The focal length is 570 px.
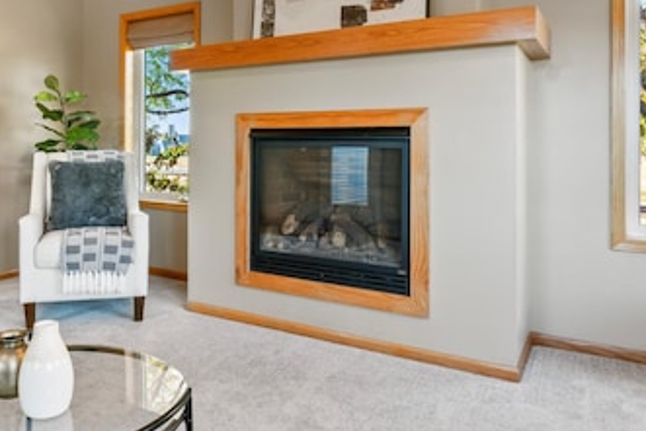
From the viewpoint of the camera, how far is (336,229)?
3.23m

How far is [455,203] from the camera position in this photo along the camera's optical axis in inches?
112

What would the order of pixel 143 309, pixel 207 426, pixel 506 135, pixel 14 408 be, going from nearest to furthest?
pixel 14 408 < pixel 207 426 < pixel 506 135 < pixel 143 309

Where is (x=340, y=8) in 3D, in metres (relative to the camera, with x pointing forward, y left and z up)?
(3.09, -0.09, 1.14)

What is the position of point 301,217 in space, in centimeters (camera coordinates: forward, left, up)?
(332, 14, 0)

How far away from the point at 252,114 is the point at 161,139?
1.52 meters

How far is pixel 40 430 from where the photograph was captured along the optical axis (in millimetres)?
1432

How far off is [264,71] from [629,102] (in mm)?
1876

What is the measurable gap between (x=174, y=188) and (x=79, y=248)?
143 centimetres

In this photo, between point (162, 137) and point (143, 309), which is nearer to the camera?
point (143, 309)

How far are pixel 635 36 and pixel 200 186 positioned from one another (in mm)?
2463

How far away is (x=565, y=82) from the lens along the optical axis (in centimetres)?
315

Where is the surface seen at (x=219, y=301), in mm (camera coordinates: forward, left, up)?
(3481, 643, -512)

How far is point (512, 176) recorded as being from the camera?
8.97ft

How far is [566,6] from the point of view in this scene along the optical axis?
3.10 metres

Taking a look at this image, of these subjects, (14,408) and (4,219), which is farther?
(4,219)

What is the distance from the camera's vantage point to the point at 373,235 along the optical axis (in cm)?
312

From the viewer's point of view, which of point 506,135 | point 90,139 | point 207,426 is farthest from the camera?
point 90,139

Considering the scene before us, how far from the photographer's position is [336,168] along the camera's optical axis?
10.4ft

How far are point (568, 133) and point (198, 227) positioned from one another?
213 cm

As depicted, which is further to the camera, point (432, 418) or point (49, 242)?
point (49, 242)

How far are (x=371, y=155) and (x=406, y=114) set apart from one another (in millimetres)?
313

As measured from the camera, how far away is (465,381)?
277 centimetres
